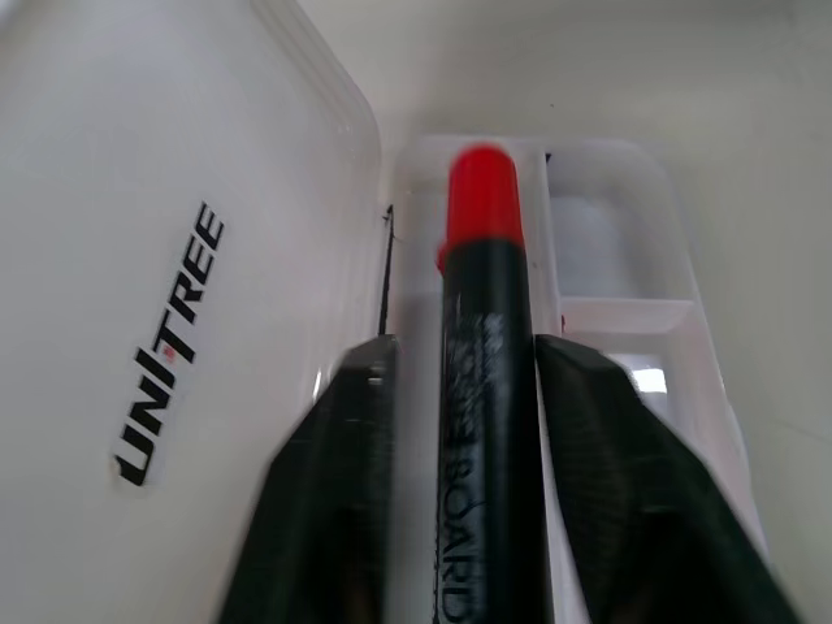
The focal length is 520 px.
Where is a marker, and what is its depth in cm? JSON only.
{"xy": [489, 506], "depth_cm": 8.3}
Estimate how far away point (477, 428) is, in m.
0.09
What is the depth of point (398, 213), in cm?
17.4
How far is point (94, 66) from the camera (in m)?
0.09
